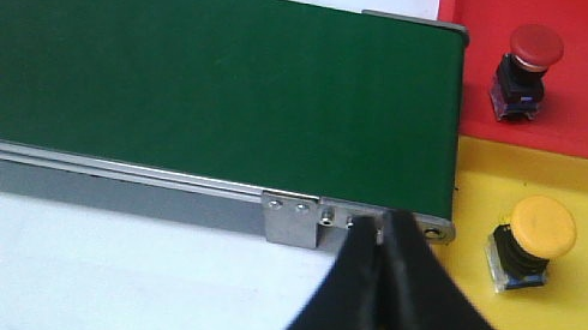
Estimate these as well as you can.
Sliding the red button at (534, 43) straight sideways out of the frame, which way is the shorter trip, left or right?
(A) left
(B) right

B

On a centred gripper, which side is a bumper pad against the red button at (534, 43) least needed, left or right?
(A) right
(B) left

B

